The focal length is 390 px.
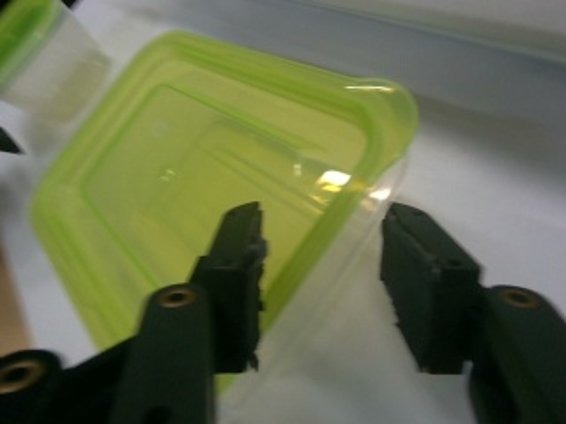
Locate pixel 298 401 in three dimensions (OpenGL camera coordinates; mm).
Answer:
(5, -68, -137)

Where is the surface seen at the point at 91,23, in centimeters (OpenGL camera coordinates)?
(-18.9, 18.6, -38.0)

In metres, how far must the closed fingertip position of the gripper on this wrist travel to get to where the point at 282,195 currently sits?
0.06

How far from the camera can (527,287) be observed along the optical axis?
116mm

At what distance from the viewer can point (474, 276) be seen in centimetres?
6.9

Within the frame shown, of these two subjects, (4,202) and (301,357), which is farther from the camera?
(4,202)

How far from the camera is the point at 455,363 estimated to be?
0.07 meters

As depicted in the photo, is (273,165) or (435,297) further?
(273,165)

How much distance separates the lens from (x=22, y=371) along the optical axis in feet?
0.19

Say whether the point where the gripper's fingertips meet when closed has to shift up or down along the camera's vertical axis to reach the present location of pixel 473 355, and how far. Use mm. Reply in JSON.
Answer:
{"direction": "down", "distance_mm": 21}

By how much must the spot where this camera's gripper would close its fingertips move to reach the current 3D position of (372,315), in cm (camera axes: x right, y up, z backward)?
(2.1, -3.0, -2.3)

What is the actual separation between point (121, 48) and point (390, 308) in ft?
1.00

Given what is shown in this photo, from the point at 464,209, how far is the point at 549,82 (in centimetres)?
5.5

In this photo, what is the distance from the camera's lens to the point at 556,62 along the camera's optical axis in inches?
5.27

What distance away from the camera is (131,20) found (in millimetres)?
333

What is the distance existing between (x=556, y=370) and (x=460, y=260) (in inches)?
0.94

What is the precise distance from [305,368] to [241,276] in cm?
8.2

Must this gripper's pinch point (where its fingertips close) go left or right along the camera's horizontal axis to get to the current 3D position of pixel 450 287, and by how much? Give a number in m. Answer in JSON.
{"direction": "right", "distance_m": 0.020}

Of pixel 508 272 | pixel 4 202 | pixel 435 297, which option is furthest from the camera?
pixel 4 202

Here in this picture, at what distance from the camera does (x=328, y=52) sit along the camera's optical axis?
0.20 m

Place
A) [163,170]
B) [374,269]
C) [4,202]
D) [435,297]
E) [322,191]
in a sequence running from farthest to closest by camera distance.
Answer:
[4,202], [163,170], [322,191], [374,269], [435,297]

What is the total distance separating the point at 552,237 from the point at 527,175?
0.074 ft

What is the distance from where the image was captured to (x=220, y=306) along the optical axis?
7.5cm

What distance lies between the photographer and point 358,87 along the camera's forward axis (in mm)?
171

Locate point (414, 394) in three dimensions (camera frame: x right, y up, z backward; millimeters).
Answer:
(41, -58, -120)

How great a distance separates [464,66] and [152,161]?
0.561 feet
